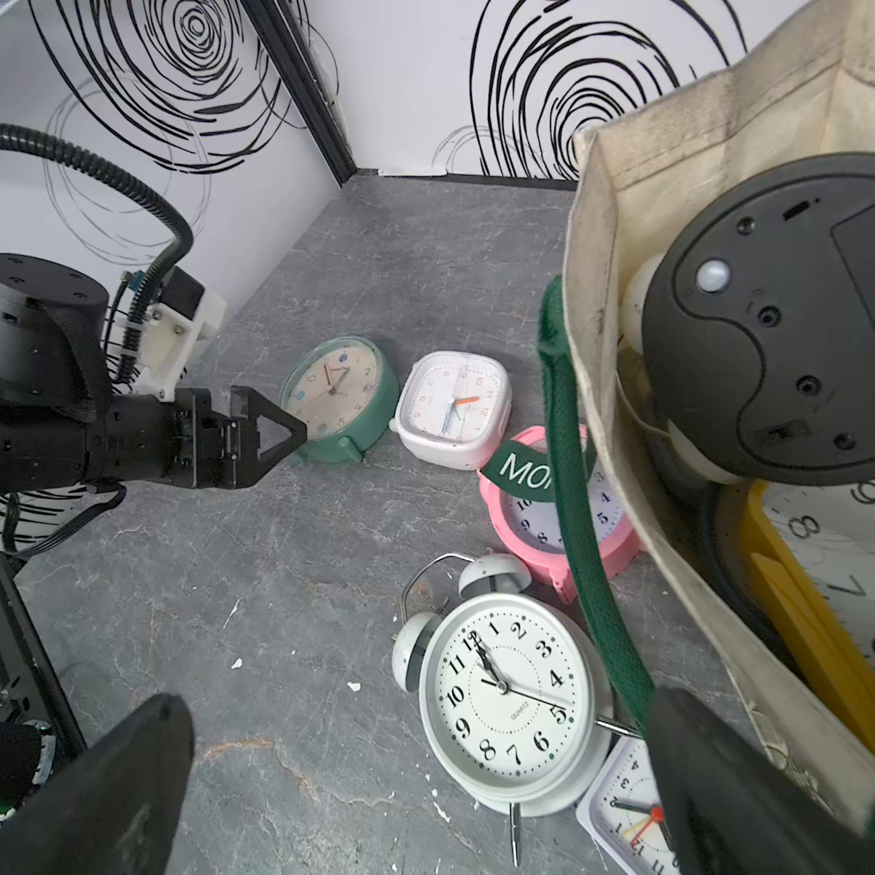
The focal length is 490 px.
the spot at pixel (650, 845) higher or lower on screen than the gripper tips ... Lower
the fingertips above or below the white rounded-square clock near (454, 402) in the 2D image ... Below
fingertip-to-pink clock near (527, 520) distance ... 11 in
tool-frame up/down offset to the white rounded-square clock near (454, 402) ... 3 in down
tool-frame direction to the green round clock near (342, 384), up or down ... Down
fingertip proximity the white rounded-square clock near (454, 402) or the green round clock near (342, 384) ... The white rounded-square clock
